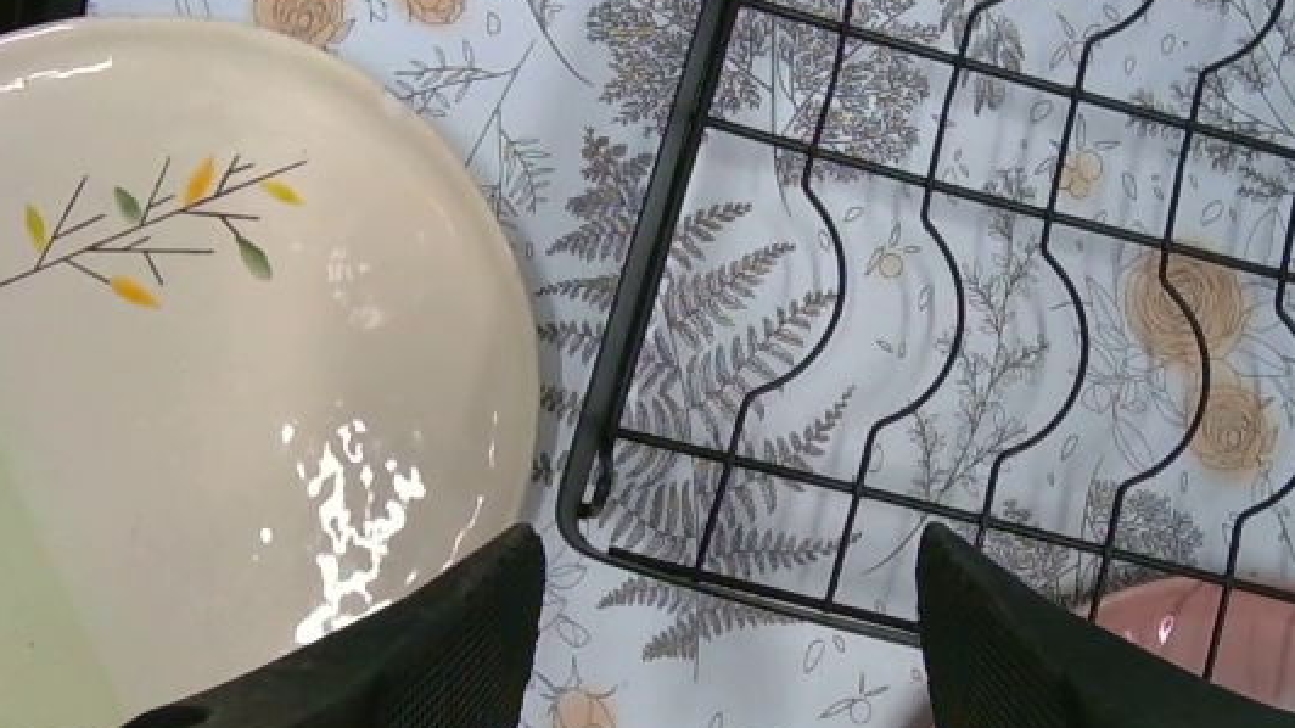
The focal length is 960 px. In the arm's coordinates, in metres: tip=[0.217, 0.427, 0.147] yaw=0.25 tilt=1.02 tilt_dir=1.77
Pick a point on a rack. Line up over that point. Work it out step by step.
Rack: at (1128, 308)
Spot straight below the gripper: (693, 554)
Gap right in the image ≈ 0.133 m
Gap up in the image ≈ 0.075 m
Image right, in the arm's axes = (cos(yaw), sin(yaw)) = (cos(0.25), sin(0.25)) = (0.969, 0.247)
Image up, in the arm's axes = (-sin(yaw), cos(yaw)) = (-0.247, 0.969)
Move = gap right × image right + gap up × image up = 0.133 × (0.969, 0.247) + 0.075 × (-0.247, 0.969) = (0.110, 0.106) m
New position = tip + move = (0.217, 0.427) + (0.110, 0.106) = (0.327, 0.533) m
Length of the move = √(0.110² + 0.106²) = 0.153 m
Lined up to begin with (within 0.02 m)? 0.153 ≥ 0.02, so no
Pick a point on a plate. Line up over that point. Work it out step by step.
Plate: at (251, 388)
Spot straight below the gripper: (693, 554)
Gap right in the image ≈ -0.124 m
Gap up in the image ≈ 0.045 m
Image right, in the arm's axes = (cos(yaw), sin(yaw)) = (cos(0.25), sin(0.25)) = (0.969, 0.247)
Image up, in the arm's axes = (-sin(yaw), cos(yaw)) = (-0.247, 0.969)
Move = gap right × image right + gap up × image up = -0.124 × (0.969, 0.247) + 0.045 × (-0.247, 0.969) = (-0.131, 0.013) m
New position = tip + move = (0.217, 0.427) + (-0.131, 0.013) = (0.086, 0.440) m
Length of the move = √((-0.131)² + 0.013²) = 0.132 m
Lined up to begin with (within 0.02 m)? 0.132 ≥ 0.02, so no
